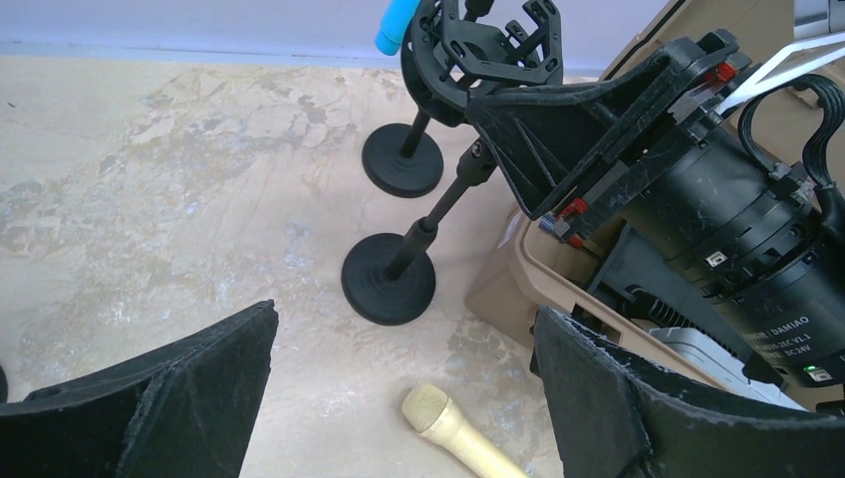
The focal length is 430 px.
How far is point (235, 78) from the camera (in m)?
0.546
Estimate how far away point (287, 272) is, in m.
0.469
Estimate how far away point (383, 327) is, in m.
0.479
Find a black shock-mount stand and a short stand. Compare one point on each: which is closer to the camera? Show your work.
Black shock-mount stand: at (389, 279), depth ≈ 48.6 cm
Short stand: at (403, 158), depth ≈ 55.9 cm
Compare the depths: 48.6 < 55.9
Closer to the camera: black shock-mount stand
